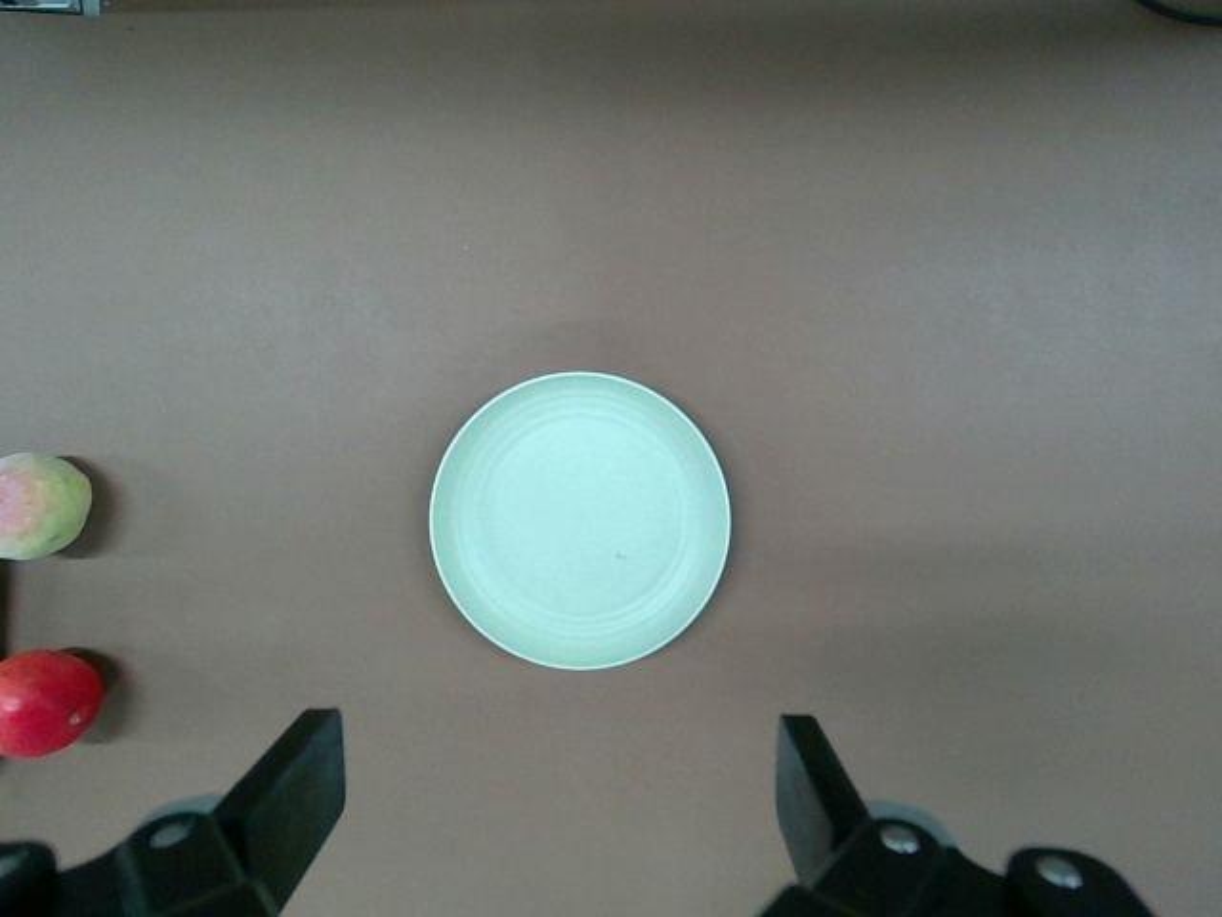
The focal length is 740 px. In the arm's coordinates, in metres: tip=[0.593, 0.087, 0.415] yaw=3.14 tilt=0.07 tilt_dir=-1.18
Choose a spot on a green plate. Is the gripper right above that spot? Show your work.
Green plate: at (579, 514)
Going straight down, the gripper lands at: (611, 511)
Error right in the image ≈ -0.025 m
Error up in the image ≈ -0.002 m
Image right, in the arm's axes = (cos(yaw), sin(yaw)) = (cos(3.14), sin(3.14)) = (-1.000, 0.002)
Image up, in the arm's axes = (-sin(yaw), cos(yaw)) = (-0.002, -1.000)
Move = error right · image right + error up · image up = -0.025 · (-1.000, 0.002) + (-0.002) · (-0.002, -1.000) = (0.025, 0.002) m
Target = tip + move = (0.593, 0.087) + (0.025, 0.002) = (0.618, 0.089) m
Length of the move = √(0.025² + 0.002²) = 0.025 m
Lined up (within 0.02 m)? 0.025 ≥ 0.02, so no
